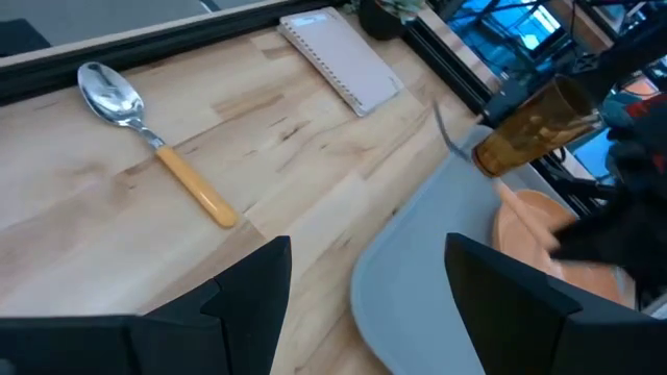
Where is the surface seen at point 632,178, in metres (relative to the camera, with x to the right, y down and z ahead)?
(0.224, -0.010, 0.253)

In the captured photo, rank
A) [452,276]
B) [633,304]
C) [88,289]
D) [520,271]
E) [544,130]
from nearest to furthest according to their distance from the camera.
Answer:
1. [520,271]
2. [452,276]
3. [88,289]
4. [544,130]
5. [633,304]

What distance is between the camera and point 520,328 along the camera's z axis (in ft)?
0.228

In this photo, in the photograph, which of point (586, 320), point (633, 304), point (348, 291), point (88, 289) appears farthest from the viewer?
point (633, 304)

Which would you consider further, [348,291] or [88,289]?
[348,291]

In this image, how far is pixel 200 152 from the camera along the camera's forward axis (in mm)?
341

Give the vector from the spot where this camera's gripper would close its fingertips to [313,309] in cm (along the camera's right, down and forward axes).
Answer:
(-3.3, 9.3, 20.9)

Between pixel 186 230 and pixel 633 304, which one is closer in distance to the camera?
pixel 186 230

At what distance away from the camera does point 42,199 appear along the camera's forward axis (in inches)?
10.25

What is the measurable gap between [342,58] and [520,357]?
0.493m

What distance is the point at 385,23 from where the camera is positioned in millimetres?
558

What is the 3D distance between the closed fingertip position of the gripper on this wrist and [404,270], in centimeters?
29.4

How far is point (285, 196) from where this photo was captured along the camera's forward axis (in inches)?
14.27

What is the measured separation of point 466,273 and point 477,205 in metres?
0.449

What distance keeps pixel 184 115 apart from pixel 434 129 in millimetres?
374

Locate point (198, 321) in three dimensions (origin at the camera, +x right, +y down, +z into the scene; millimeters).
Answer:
(-23, 22, 56)

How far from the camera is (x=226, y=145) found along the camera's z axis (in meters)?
0.358

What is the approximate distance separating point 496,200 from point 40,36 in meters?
0.837

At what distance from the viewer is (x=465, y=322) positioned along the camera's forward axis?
94 millimetres

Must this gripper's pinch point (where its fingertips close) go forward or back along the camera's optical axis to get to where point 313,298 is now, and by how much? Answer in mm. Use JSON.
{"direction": "forward", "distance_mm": 214}

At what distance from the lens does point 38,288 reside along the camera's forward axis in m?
0.236

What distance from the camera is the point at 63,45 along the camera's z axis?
323mm

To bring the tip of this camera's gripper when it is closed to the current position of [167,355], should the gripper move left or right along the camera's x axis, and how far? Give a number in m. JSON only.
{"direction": "left", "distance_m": 0.032}

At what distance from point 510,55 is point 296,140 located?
2877mm

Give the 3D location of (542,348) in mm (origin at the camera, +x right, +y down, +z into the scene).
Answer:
(39, 30, 63)

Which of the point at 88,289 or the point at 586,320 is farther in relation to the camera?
the point at 88,289

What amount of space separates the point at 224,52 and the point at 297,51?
0.359 ft
